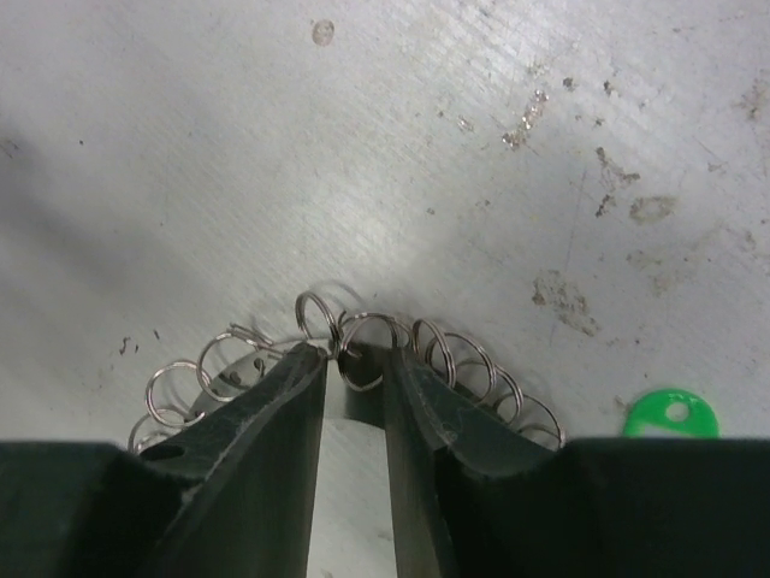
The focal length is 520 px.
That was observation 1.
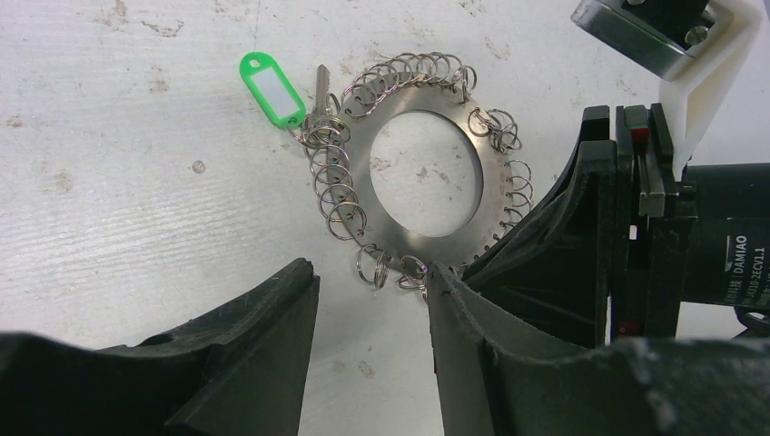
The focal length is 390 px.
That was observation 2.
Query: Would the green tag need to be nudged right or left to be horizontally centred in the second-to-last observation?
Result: left
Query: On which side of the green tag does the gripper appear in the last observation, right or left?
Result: right
